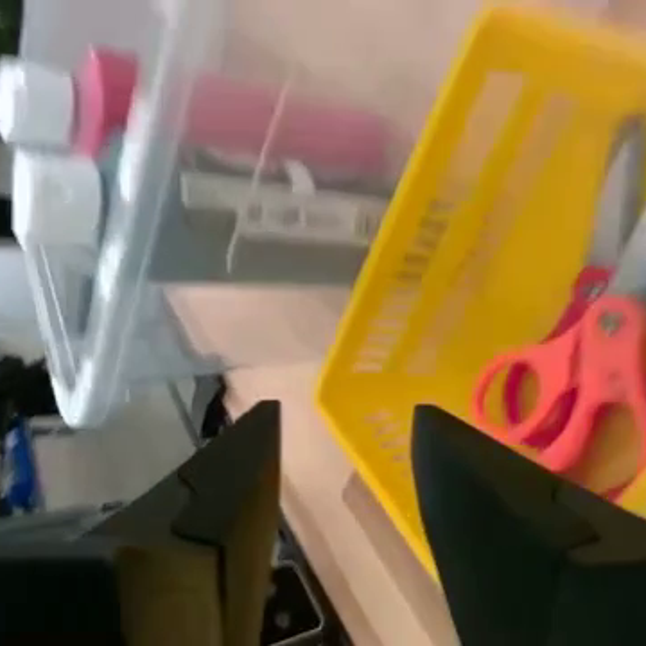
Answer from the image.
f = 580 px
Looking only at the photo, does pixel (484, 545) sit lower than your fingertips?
Yes
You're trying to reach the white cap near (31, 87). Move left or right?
Left
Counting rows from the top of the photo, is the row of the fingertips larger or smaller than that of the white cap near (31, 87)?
Larger
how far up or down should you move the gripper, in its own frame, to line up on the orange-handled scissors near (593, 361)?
Down: 0.020 metres
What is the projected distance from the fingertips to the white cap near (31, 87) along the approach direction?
0.126 metres
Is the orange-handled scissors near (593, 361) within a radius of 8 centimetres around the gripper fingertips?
No
